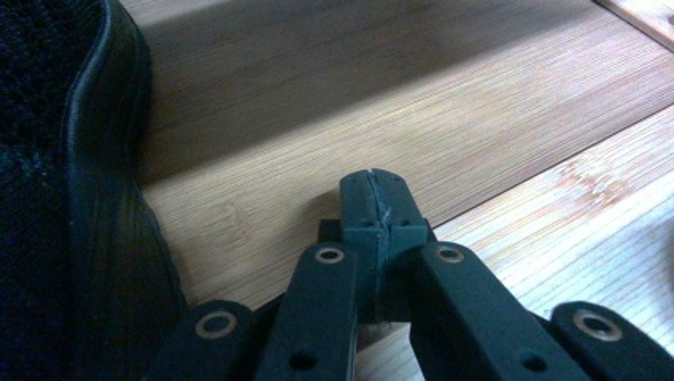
**Question:** Which object lies further away from the lens, the spot at pixel (482, 161) or the spot at pixel (468, 37)?
**Answer:** the spot at pixel (468, 37)

**Question:** Which object lies further away from the lens, the spot at pixel (441, 161) or the spot at pixel (374, 208)?
**Answer:** the spot at pixel (441, 161)

**Question:** Which object lies further away from the lens, the spot at pixel (484, 192) or the spot at pixel (464, 291)?
**Answer:** the spot at pixel (484, 192)

**Question:** Q: distance between the spot at pixel (441, 161) and the spot at pixel (374, 208) (metres)?
**Answer:** about 0.058 metres

**Question:** How far away does the spot at pixel (193, 169) sit from the point where this was shot (metres)?
**Answer:** about 0.129 metres

